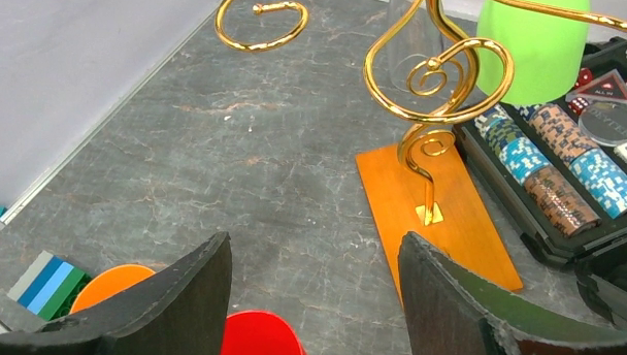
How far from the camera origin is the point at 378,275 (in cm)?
48.4

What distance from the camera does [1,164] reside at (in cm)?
67.7

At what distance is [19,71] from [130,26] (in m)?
0.20

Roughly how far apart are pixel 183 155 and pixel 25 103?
26.4 centimetres

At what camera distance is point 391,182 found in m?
0.53

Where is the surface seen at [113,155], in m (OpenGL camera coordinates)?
(-0.295, 0.032, -0.664)

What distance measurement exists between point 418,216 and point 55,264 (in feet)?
1.42

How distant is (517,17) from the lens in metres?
0.31

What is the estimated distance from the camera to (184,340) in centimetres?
9.5

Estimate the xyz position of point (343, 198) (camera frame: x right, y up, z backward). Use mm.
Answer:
(38, -26, -547)

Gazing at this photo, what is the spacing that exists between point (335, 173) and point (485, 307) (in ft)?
1.60

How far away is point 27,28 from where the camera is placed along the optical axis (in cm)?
64.2

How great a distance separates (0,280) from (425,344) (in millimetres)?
641

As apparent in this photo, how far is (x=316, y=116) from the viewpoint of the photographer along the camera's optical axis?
2.074 ft

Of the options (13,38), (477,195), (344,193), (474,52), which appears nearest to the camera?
(474,52)

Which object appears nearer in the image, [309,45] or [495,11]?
[495,11]

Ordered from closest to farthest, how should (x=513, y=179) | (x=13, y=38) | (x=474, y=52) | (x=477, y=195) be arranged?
1. (x=474, y=52)
2. (x=513, y=179)
3. (x=477, y=195)
4. (x=13, y=38)

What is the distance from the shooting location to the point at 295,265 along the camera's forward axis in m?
0.51

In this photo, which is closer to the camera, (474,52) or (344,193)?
(474,52)

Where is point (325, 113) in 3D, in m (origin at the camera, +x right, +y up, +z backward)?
(0.017, 0.090, -0.632)

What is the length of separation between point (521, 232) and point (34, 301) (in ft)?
1.80

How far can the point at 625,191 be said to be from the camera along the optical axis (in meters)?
0.41
